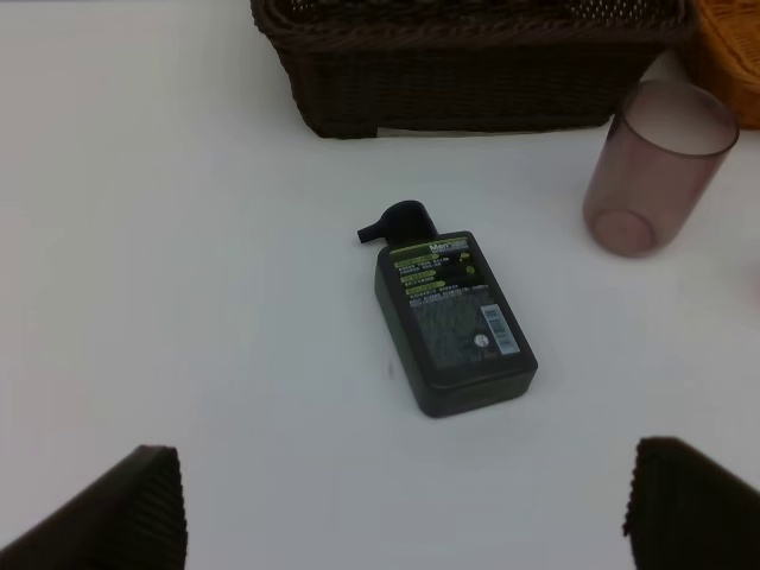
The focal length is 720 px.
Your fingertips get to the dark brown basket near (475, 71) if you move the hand 2.3in to the right, 0.7in up and 15.7in forward.
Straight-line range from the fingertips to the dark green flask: 10.8in.
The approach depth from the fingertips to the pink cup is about 11.9in.
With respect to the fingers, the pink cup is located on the right.
